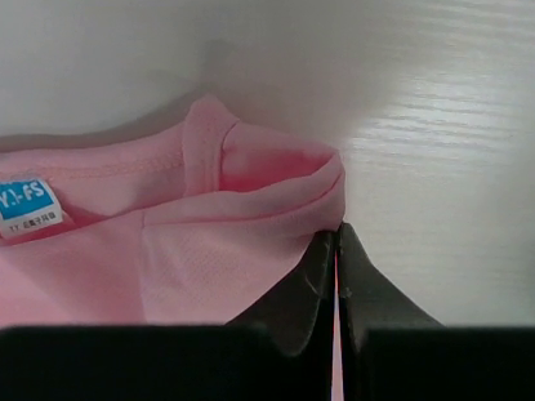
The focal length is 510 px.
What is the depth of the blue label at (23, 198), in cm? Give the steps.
Real size ≈ 1.9 cm
Edge pixels: (19, 179), (32, 231)
Size in the image = √((32 - 19)² + (231 - 179)²) = 54 px
Distance from the camera = focal length × real size / size in the image = 510 × 1.9 / 54 = 17.9 cm
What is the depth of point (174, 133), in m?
0.166
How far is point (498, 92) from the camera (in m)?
0.164
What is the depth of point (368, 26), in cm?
15.5
